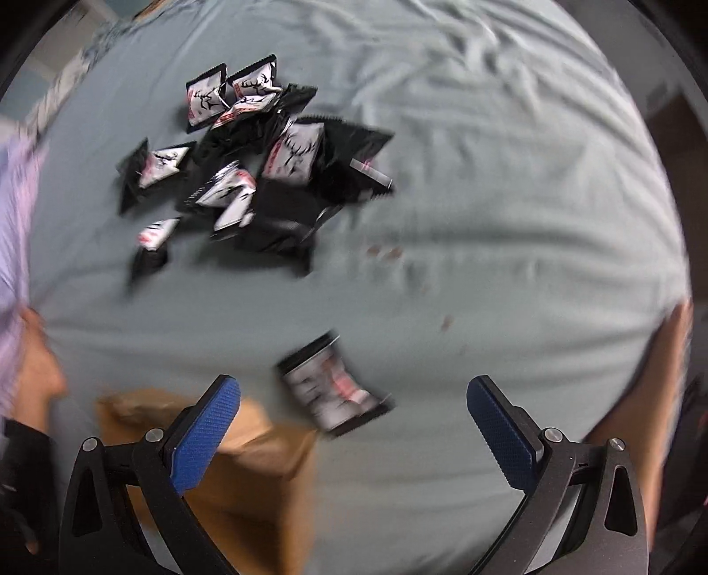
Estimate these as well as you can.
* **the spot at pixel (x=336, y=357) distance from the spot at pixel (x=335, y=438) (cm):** 7.9
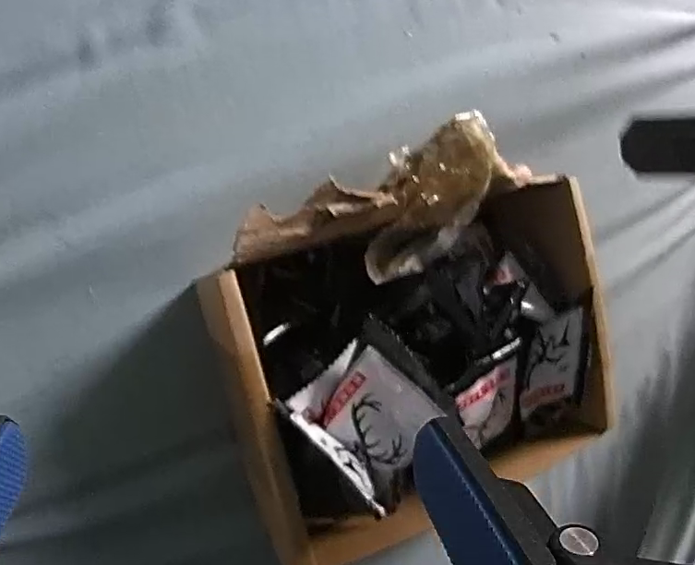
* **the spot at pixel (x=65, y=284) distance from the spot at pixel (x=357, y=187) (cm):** 15.3
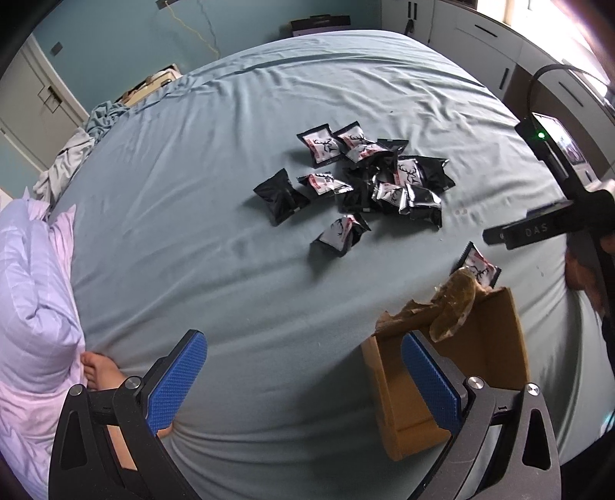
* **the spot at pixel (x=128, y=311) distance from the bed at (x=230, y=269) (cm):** 20.8
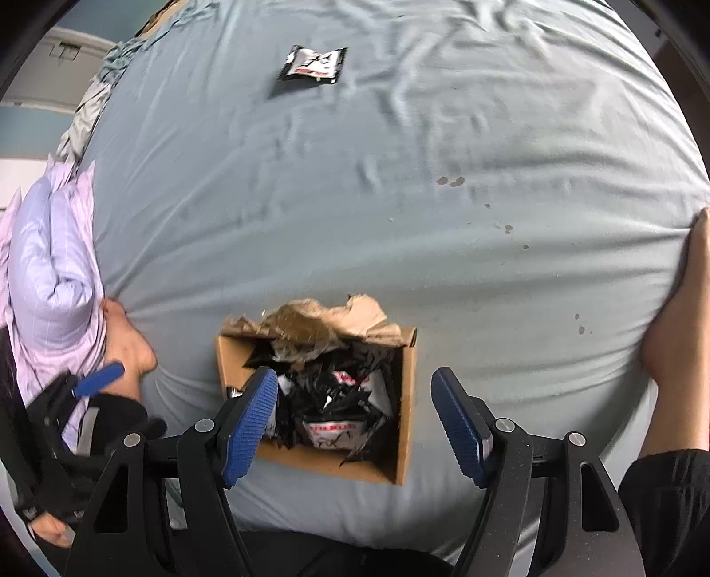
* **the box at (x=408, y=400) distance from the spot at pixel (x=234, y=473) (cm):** 14.6
